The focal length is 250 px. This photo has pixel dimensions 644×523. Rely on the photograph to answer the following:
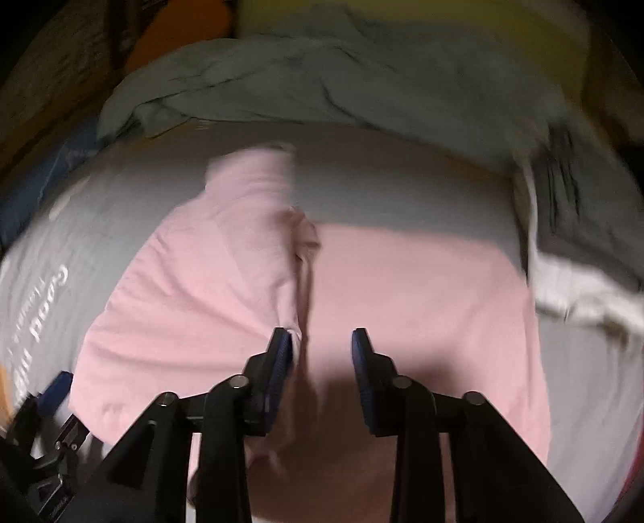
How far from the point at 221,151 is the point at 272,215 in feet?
0.794

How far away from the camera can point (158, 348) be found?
0.132 meters

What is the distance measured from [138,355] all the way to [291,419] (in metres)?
0.112

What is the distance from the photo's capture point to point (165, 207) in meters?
0.239

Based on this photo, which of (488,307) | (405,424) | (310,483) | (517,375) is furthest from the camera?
(488,307)

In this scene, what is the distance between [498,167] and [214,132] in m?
0.485

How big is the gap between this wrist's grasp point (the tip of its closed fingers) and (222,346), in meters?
0.058

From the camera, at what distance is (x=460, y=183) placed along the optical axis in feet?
0.866

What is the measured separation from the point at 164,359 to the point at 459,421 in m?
0.160

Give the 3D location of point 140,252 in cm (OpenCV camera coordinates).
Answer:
(-15.8, -1.7, 17.6)

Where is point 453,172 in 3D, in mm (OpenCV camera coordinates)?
(178, -133, 280)

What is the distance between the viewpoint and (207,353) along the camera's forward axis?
0.129m

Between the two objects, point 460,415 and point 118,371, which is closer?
point 460,415

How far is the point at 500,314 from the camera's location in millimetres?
141

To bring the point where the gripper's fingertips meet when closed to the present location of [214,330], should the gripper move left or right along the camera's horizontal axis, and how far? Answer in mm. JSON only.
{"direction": "left", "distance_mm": 65}

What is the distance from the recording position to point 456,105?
28.7cm

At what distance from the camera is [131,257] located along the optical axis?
0.193 meters

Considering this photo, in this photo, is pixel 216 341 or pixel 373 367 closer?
pixel 373 367

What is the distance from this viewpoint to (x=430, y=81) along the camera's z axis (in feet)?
1.037

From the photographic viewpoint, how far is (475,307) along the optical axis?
0.482 ft

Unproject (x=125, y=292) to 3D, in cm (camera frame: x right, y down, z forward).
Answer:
(-15.6, 1.7, 15.3)

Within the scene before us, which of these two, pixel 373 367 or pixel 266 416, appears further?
pixel 373 367

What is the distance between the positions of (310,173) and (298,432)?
0.251 meters

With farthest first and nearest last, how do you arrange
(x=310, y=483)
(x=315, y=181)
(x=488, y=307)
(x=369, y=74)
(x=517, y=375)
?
(x=369, y=74) > (x=315, y=181) > (x=488, y=307) > (x=517, y=375) > (x=310, y=483)

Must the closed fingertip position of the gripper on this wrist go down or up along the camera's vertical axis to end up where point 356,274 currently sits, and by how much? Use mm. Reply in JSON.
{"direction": "up", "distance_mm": 34}

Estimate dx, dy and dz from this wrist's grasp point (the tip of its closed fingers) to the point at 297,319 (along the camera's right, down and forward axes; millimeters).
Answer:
(-14, -10, 7)

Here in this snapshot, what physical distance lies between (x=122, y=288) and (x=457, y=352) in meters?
0.247
